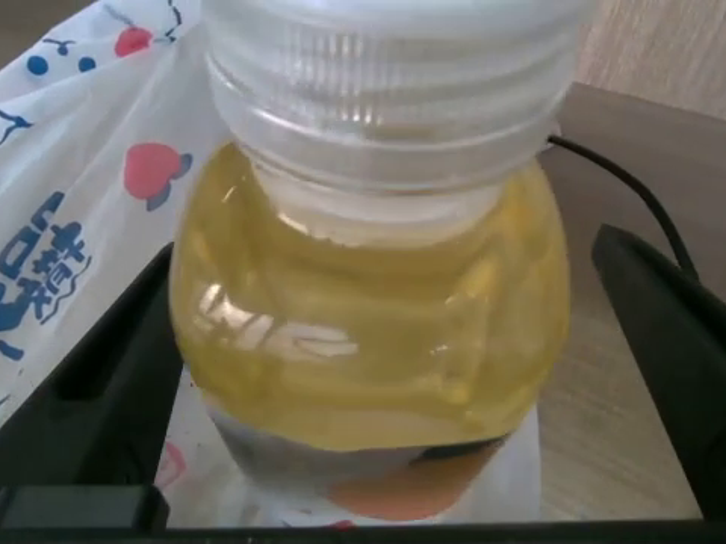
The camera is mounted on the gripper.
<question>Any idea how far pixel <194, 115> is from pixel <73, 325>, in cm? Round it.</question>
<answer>roughly 10 cm</answer>
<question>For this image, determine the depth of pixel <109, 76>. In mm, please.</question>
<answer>roughly 171 mm</answer>
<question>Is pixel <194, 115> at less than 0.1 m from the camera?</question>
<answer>no</answer>
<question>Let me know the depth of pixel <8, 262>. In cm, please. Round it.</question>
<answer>roughly 15 cm</answer>
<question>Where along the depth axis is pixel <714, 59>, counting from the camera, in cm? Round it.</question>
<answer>roughly 30 cm</answer>
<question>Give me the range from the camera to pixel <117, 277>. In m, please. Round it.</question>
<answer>roughly 0.20 m</answer>
